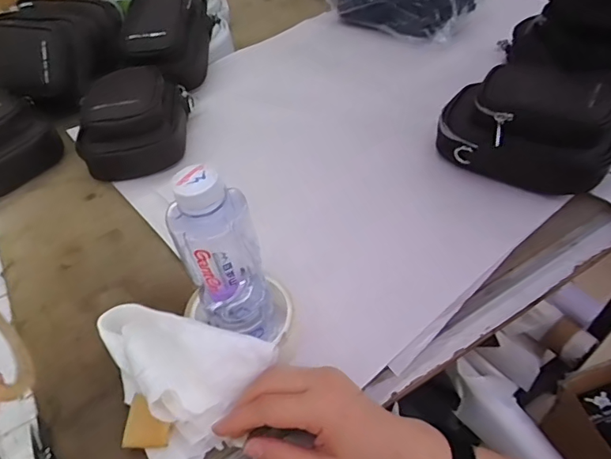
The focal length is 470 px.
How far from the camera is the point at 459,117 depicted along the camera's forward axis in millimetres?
545

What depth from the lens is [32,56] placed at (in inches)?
23.92

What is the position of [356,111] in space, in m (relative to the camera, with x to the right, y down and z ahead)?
(0.071, -0.164, 0.658)

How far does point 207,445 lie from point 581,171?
0.42 metres

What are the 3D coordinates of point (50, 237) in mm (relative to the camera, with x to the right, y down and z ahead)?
(-291, 9, 516)

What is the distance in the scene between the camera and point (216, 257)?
0.31 m

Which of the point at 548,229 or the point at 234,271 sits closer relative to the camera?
the point at 234,271

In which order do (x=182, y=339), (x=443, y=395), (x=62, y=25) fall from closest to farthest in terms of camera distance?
(x=182, y=339), (x=62, y=25), (x=443, y=395)

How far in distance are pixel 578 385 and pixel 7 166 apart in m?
0.98

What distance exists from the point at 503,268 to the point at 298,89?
1.269ft

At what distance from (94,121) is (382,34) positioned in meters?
0.46

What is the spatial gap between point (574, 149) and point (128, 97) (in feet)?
1.57

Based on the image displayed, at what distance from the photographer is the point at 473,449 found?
354mm

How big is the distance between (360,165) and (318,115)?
0.319 ft

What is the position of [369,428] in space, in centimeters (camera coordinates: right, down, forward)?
(4.4, 13.8, 32.8)

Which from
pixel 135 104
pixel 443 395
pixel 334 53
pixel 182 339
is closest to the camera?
pixel 182 339

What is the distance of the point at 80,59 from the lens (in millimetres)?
642

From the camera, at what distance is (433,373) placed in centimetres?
40.4

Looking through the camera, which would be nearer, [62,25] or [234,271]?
[234,271]

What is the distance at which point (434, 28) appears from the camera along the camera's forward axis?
0.71 m

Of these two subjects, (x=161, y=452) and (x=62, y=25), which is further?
(x=62, y=25)

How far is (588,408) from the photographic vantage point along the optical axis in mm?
864

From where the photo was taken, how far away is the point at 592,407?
0.87 metres
